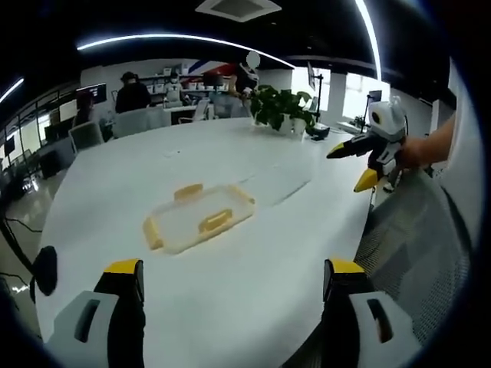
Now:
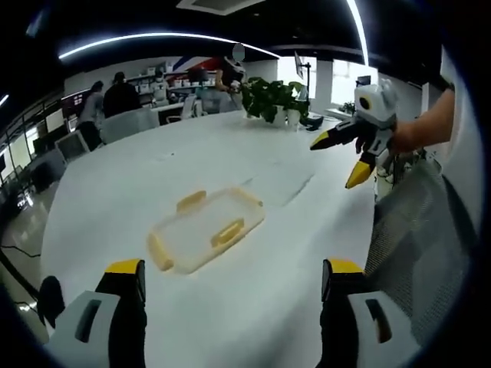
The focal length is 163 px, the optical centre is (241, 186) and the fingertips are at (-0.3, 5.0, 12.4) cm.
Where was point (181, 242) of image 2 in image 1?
[174, 227]
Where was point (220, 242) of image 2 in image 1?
[207, 228]
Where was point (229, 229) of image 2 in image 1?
[216, 217]
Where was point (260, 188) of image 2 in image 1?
[255, 187]
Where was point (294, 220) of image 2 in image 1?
[284, 218]
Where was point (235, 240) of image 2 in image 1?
[223, 229]
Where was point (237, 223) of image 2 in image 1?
[225, 212]
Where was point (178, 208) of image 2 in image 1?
[175, 197]
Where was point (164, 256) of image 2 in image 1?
[156, 236]
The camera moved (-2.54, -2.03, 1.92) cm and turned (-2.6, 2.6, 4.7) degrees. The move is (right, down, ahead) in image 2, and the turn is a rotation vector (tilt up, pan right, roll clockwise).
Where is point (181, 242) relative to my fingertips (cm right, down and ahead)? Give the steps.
Same point in image 1: (174, 227)
Lens distortion: too large to triangulate
Depth ≈ 22.7 cm
Right of the camera ≈ -9.2 cm
Down from the camera ≈ 8.7 cm
From the fingertips = (right, down, depth) − fingertips = (-9.2, 8.7, 22.7) − (-0.3, 5.0, 12.4) = (-8.9, 3.7, 10.3) cm
Between the fingers? no
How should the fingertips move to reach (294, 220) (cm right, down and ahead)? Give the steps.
Same point in image 1: (284, 218)
Lens distortion: too large to triangulate
Depth ≈ 27.2 cm
Right of the camera ≈ 9.4 cm
Down from the camera ≈ 6.0 cm
From the fingertips = (right, down, depth) − fingertips = (9.4, 6.0, 27.2) − (-0.3, 5.0, 12.4) = (9.7, 1.0, 14.8) cm
Between the fingers? no
